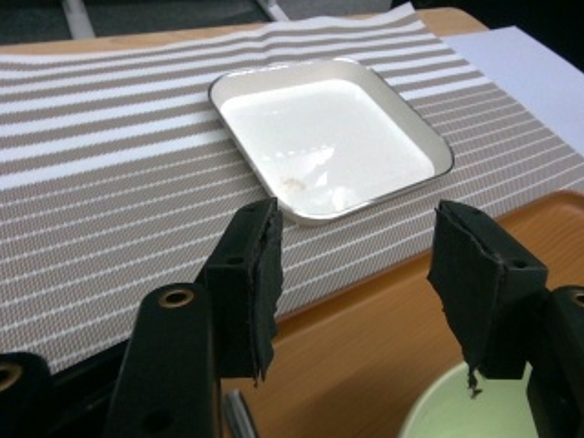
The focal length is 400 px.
[request] Please determine how far apart the mat at (x=99, y=183) and the surface at (x=168, y=159) are.
[reply] 4 centimetres.
[request] Tell me the distance from the viewpoint to the surface at (x=391, y=241).
[reply] 25 centimetres.
[request] Along the camera's viewing axis, how much farther is the surface at (x=176, y=44) than the surface at (x=26, y=83)?
[reply] 7 centimetres.
[request] Roughly how far is the surface at (x=480, y=398) from the surface at (x=327, y=128) in the actual scene?
[reply] 22 centimetres.
[request] Now determine: the surface at (x=327, y=128) or the mat at (x=99, y=183), which is farther from the camera?
[reply] The surface at (x=327, y=128).
[request] How far away from the viewer does the surface at (x=480, y=398) sit?
[reply] 15 centimetres.
[request] Which is closer to the camera if you compare the surface at (x=168, y=159) and the surface at (x=475, y=104)?
[reply] The surface at (x=168, y=159).
[request] Find the real distance, not the image one, between the surface at (x=26, y=83) and the surface at (x=391, y=241).
[reply] 28 centimetres.
